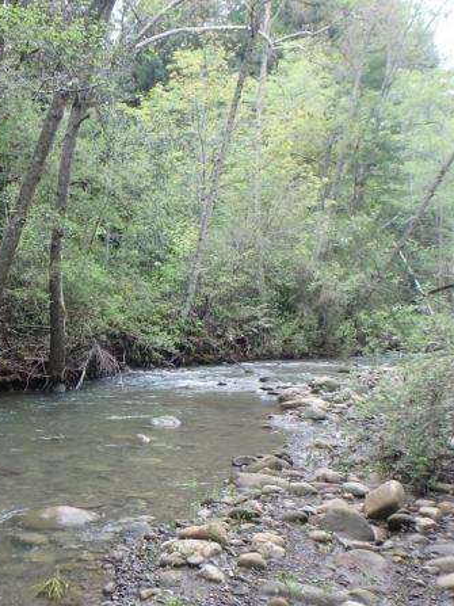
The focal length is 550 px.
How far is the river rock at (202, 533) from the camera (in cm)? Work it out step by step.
Opposite edges: (177, 530), (227, 537)
Real span ≈ 36.9 cm
Span in pixels = √((227 − 177)² + (537 − 530)²) = 50 px
Distance from the camera = focal length × real span ÷ span in pixels = 550 × 36.9 ÷ 50 = 405.9 cm
